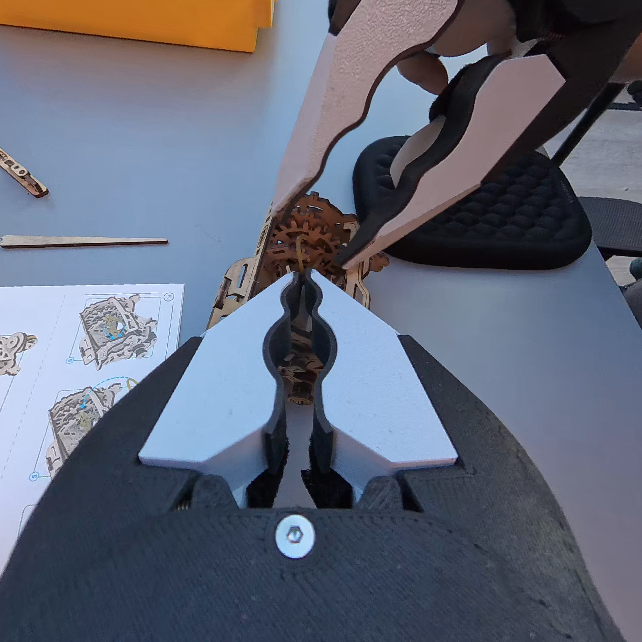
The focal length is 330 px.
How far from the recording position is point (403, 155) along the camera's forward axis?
0.17 m

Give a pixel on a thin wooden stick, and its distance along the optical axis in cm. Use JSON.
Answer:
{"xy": [79, 241], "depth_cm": 21.3}

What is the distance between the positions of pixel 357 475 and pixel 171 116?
1.086 feet

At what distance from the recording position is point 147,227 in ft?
0.75

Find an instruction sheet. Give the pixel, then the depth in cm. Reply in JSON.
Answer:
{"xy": [15, 358], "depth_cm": 17.8}

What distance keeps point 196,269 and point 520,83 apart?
0.19 m

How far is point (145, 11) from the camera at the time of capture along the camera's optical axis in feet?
0.98

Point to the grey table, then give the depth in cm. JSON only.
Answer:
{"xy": [123, 121], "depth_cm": 27.1}

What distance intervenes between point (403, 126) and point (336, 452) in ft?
1.10

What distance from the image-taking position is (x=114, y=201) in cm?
23.5

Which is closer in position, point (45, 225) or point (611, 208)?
point (45, 225)

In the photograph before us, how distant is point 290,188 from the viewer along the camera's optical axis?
127mm

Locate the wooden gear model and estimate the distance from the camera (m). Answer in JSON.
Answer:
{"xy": [308, 227], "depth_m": 0.154}

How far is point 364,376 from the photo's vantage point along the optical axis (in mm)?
84

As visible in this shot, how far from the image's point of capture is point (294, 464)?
7.06 inches

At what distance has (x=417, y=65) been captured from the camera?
0.15 m

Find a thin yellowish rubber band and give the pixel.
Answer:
(298, 250)

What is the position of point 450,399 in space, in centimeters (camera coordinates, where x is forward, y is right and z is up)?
(7.9, 2.9, -1.8)

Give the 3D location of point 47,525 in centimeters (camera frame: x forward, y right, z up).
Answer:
(5.5, -4.5, -3.4)

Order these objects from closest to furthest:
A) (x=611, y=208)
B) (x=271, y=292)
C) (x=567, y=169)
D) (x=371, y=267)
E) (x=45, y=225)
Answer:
(x=271, y=292) → (x=371, y=267) → (x=45, y=225) → (x=611, y=208) → (x=567, y=169)

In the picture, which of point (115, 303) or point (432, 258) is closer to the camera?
point (115, 303)

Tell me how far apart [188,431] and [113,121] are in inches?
12.49

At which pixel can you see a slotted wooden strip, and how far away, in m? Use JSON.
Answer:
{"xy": [10, 167], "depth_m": 0.225}
